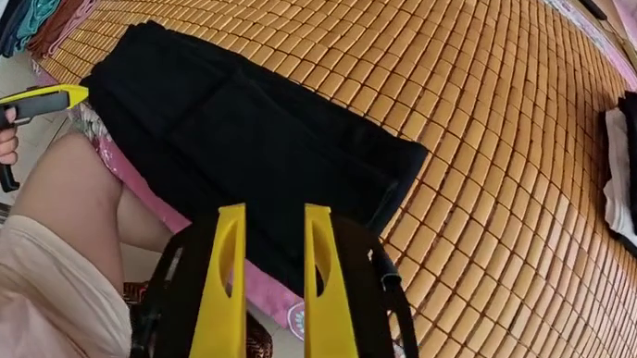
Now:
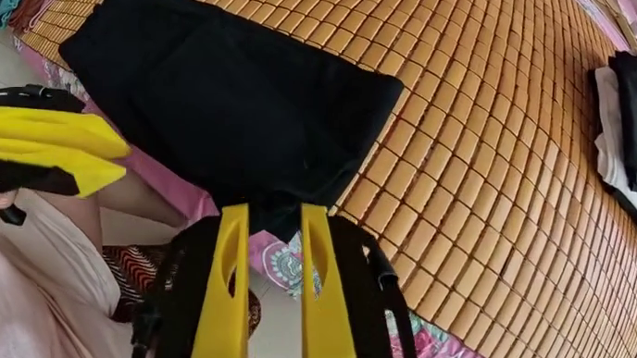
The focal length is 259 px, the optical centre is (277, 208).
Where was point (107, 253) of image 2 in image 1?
[127, 292]
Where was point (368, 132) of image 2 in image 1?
[393, 198]
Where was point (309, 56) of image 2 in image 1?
[336, 116]
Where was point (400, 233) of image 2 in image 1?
[419, 295]
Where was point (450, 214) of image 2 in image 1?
[465, 275]
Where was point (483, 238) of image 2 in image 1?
[495, 296]
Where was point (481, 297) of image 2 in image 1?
[490, 351]
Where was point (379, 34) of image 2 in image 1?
[402, 93]
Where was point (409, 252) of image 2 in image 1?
[427, 313]
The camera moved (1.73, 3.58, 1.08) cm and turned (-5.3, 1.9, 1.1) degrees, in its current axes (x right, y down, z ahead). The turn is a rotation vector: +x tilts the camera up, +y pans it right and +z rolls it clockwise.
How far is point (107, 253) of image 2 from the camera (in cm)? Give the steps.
In image 1: (127, 292)
Lens distortion: too large to triangulate
Depth by eye ≈ 37.0 cm
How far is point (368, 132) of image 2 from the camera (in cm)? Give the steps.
In image 1: (393, 198)
Lens distortion: too large to triangulate
Depth by eye ≈ 19.9 cm
